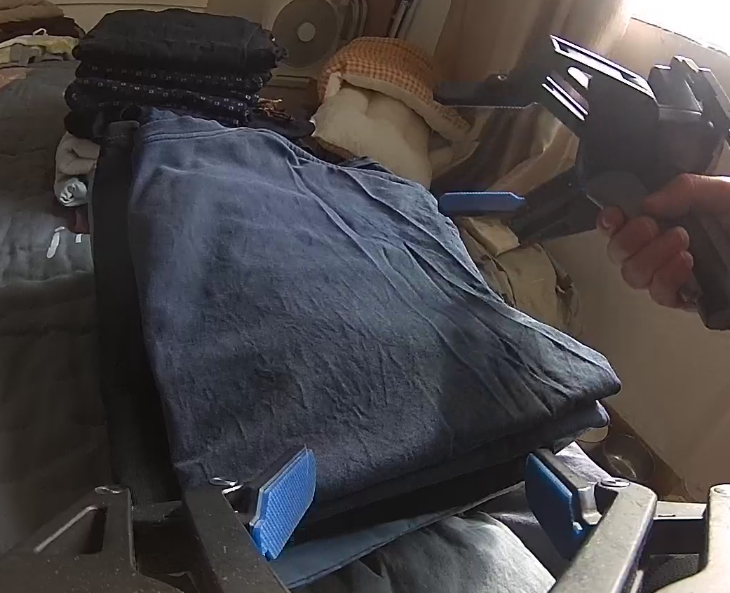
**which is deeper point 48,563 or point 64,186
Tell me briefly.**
Point 64,186 is the more distant one.

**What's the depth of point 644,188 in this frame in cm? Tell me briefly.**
Depth: 25.8 cm.

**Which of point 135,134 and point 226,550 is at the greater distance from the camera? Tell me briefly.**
Point 135,134 lies farther out.

